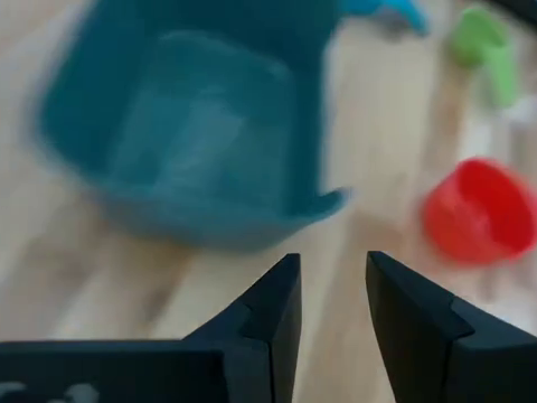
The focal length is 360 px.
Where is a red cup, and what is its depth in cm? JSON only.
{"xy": [489, 218], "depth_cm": 30.6}
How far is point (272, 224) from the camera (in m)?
0.18
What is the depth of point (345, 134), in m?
0.33
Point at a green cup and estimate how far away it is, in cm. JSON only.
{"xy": [481, 48], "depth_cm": 43.3}
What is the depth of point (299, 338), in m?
0.09
